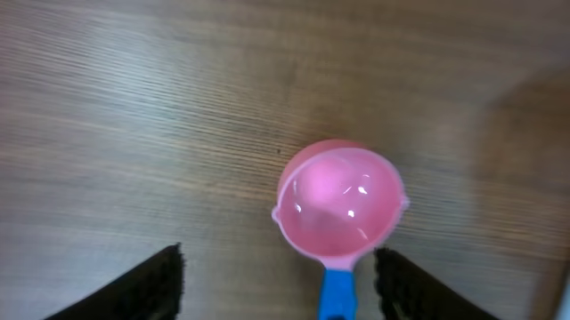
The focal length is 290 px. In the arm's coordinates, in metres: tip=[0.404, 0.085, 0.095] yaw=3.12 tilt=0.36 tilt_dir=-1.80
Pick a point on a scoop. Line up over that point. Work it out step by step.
Scoop: pixel (341, 205)
Going straight down, the gripper lands at: (272, 190)
Offset right in the picture ≈ 0.050 m
Offset up in the picture ≈ -0.011 m
Picture right, in the arm's axes = (cos(yaw), sin(yaw)) = (cos(3.12), sin(3.12)) = (-1.000, 0.022)
Picture up, in the arm's axes = (-sin(yaw), cos(yaw)) = (-0.022, -1.000)
Move = offset right × picture right + offset up × picture up = 0.050 × (-1.000, 0.022) + (-0.011) × (-0.022, -1.000) = (-0.050, 0.012) m
Goal = tip + move = (0.404, 0.085) + (-0.050, 0.012) = (0.354, 0.097) m
Distance to move = √((-0.050)² + 0.012²) = 0.051 m
Lined up before the move (within 0.02 m)? 0.051 ≥ 0.02, so no
